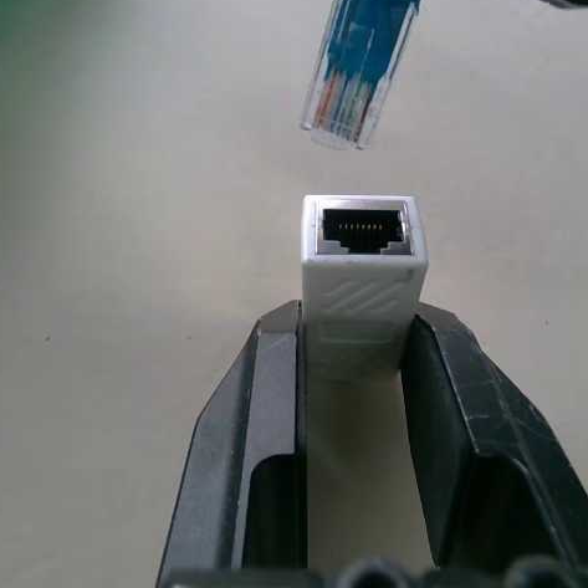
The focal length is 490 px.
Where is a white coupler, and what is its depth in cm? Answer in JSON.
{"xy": [362, 284], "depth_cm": 8.2}
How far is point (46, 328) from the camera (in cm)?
10.9
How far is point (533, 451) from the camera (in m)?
0.062
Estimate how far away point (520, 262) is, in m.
0.140
